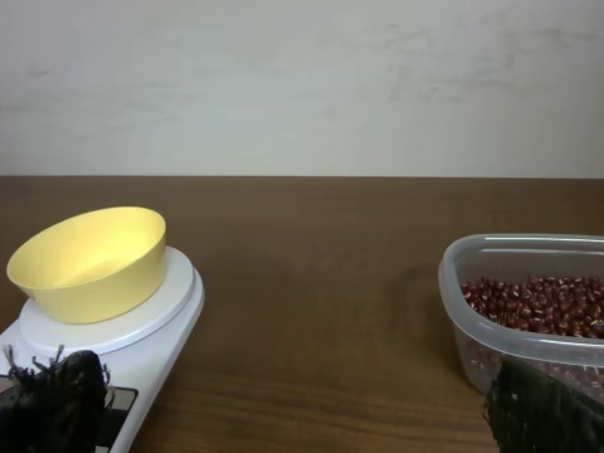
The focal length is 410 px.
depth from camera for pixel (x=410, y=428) Approx. 26.3 centimeters
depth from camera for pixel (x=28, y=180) Approx. 70.5 centimeters
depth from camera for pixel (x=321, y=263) Approx. 43.1 centimeters
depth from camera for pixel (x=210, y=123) Approx. 62.0 centimeters
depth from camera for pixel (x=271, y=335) Approx. 34.5 centimeters
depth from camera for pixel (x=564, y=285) Approx. 30.8 centimeters
